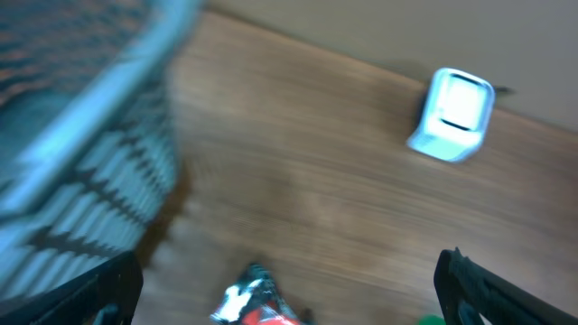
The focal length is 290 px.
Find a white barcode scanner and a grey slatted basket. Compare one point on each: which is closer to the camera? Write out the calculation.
White barcode scanner: pixel (448, 134), depth ≈ 44.8 cm
Grey slatted basket: pixel (73, 203), depth ≈ 16.4 cm
Depths: 16.4 < 44.8
Closer to the camera: grey slatted basket
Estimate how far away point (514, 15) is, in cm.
42.1
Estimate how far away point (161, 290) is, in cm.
34.8
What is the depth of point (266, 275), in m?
0.364
